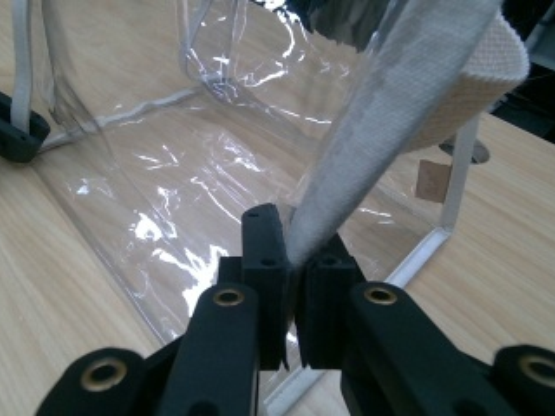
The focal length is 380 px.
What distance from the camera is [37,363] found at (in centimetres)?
17.1

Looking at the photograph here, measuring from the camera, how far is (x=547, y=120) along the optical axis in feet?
5.685

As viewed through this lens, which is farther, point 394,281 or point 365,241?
point 365,241

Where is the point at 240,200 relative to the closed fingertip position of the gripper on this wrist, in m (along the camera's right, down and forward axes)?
(-0.027, -0.012, 0.152)

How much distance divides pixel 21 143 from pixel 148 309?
0.144 meters

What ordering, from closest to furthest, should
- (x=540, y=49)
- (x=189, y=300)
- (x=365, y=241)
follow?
(x=189, y=300) → (x=365, y=241) → (x=540, y=49)

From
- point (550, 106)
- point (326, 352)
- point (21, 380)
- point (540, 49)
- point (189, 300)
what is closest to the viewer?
point (326, 352)

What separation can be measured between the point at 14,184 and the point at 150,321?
14.1 cm

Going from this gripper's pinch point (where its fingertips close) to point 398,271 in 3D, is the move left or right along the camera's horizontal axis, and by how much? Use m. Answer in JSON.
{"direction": "right", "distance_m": 0.075}

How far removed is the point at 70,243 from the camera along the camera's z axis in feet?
0.713

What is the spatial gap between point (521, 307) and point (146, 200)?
24.8 cm

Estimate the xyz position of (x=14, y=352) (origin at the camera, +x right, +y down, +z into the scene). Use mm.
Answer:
(-126, 70, 172)

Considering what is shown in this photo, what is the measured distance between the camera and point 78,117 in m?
0.297

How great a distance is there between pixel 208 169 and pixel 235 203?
0.040 metres

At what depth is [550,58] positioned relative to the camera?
152.7 centimetres

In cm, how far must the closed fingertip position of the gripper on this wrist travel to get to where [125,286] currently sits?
13.1

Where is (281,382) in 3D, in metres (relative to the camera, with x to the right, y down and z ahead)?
(0.002, 0.085, 0.185)

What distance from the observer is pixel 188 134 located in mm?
304

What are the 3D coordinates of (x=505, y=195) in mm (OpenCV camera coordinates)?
(184, -11, 317)

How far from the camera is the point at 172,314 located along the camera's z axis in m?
0.199

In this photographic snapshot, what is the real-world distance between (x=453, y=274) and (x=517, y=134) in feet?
0.715

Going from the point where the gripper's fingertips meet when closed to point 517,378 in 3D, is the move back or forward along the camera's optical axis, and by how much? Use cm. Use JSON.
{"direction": "back", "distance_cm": 5.8}

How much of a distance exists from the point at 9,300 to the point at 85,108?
179mm

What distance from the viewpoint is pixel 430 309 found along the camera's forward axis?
23.0cm

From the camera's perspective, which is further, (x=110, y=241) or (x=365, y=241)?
(x=365, y=241)

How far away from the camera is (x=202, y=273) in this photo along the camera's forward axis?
0.220m

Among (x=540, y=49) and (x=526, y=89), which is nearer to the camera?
(x=540, y=49)
